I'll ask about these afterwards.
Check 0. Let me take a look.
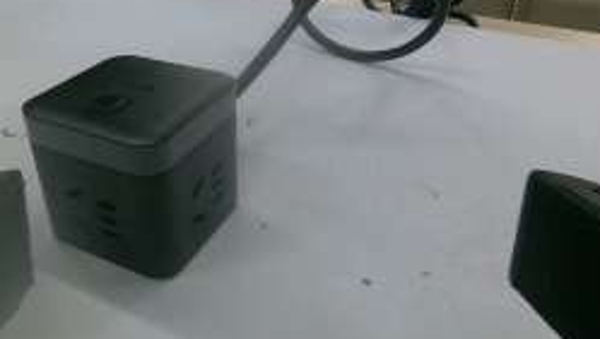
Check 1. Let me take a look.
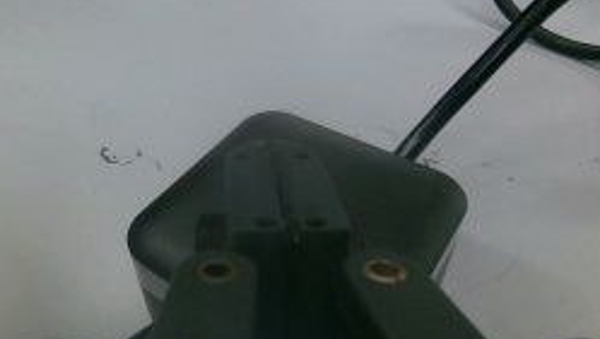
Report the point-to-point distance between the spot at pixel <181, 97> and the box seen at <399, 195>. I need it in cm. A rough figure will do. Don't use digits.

Fifteen centimetres

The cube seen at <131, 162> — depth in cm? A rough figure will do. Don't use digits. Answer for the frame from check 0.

Sixteen centimetres

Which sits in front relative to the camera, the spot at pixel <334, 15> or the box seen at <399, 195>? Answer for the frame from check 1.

The box seen at <399, 195>

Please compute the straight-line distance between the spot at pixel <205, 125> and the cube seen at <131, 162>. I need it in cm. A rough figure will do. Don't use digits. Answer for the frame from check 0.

Three centimetres

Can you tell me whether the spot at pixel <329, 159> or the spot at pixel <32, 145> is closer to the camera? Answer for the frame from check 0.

The spot at pixel <32, 145>

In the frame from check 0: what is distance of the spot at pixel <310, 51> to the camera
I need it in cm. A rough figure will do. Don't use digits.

Thirty-seven centimetres

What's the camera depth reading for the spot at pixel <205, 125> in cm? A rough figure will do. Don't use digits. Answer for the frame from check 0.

Eighteen centimetres

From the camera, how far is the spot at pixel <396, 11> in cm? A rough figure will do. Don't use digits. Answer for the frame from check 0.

Forty-six centimetres

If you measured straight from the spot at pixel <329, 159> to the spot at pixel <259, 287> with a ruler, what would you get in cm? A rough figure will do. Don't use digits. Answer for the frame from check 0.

Nine centimetres

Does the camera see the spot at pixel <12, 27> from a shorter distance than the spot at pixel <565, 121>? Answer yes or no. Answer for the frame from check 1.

No

